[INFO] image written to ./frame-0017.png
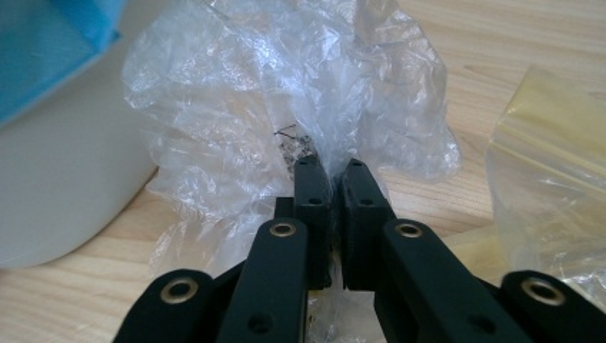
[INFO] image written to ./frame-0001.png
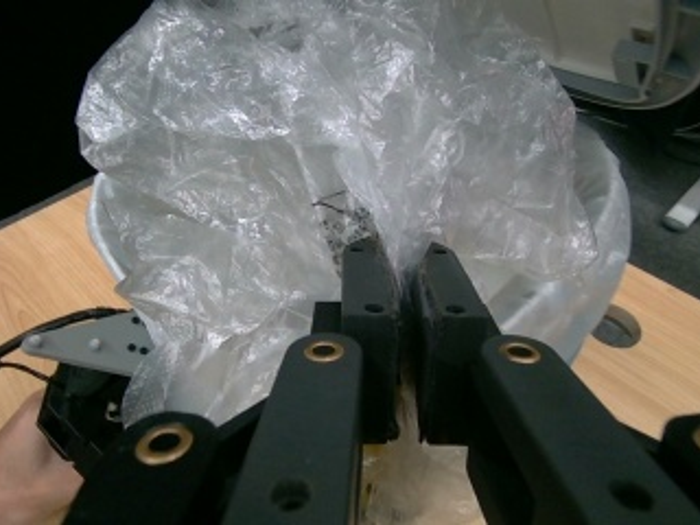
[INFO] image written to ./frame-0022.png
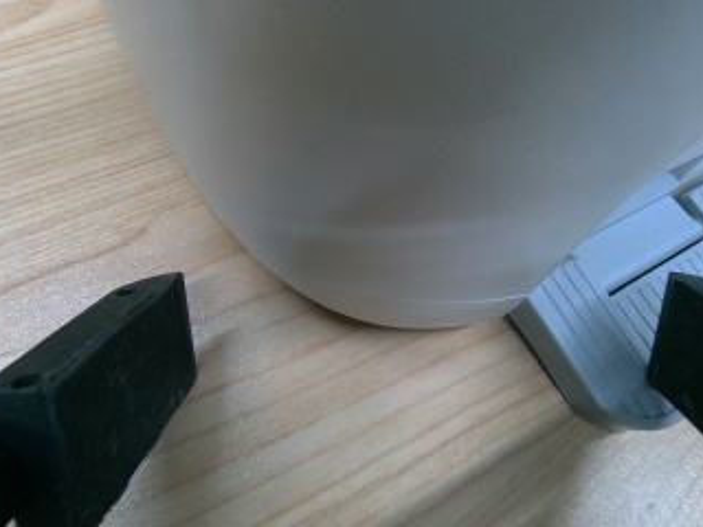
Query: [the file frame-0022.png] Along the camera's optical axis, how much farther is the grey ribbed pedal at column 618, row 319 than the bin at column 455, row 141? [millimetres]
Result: About 46 millimetres.
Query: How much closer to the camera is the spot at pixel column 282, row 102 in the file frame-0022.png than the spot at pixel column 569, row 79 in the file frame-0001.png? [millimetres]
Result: 149 millimetres.
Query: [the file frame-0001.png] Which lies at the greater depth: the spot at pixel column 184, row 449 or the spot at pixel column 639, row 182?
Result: The spot at pixel column 639, row 182.
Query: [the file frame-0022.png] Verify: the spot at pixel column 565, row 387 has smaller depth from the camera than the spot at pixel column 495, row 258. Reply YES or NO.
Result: NO.
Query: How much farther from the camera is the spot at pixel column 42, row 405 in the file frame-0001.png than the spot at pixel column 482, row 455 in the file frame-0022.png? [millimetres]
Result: 190 millimetres.
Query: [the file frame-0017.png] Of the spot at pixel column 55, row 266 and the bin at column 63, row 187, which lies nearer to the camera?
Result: The bin at column 63, row 187.
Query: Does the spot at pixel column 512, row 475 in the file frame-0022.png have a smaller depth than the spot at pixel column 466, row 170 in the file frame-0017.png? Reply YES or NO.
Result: YES.
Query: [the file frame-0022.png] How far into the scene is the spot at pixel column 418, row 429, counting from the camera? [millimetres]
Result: About 100 millimetres.
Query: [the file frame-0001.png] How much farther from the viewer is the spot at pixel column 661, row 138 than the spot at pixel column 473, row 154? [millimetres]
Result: About 1349 millimetres.
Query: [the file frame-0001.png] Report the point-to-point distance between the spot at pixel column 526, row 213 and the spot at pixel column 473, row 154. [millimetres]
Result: About 20 millimetres.
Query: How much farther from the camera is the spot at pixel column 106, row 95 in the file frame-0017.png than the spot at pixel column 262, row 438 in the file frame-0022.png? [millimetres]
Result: 31 millimetres.
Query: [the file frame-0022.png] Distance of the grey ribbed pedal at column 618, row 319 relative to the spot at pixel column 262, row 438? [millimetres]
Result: About 79 millimetres.
